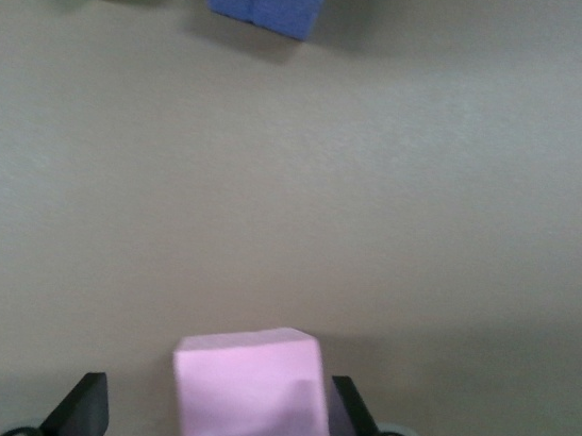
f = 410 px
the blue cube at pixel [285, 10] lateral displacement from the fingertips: Right 3.1cm.
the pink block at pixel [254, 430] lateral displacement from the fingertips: Right 1.4cm.
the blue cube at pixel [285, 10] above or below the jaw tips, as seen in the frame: Above.
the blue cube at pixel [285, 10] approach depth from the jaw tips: 6.1cm.
